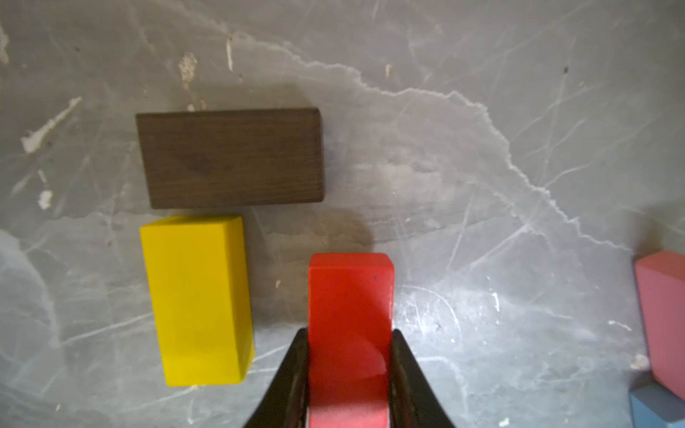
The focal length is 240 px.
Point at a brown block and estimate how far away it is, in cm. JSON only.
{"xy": [219, 159], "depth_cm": 8.0}
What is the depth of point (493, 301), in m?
0.107
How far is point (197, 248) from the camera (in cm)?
8.4
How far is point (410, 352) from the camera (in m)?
0.082
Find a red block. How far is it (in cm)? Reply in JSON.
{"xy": [350, 280], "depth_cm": 8.0}
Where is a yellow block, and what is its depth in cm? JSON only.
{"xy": [193, 248], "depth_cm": 8.4}
